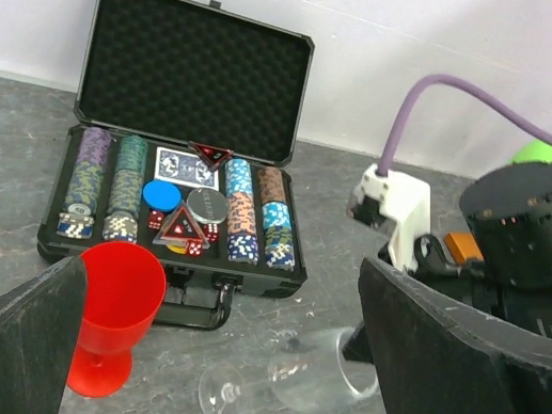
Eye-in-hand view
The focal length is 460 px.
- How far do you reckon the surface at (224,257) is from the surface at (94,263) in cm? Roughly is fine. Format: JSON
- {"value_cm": 20}
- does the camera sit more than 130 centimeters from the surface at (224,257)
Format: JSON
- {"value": false}
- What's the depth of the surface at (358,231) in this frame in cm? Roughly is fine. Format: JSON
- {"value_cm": 79}
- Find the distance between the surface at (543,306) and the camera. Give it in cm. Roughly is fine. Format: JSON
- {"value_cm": 29}
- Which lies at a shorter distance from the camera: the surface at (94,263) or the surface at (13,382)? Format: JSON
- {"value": "surface at (13,382)"}
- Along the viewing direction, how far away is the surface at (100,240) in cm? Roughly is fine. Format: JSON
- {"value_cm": 52}
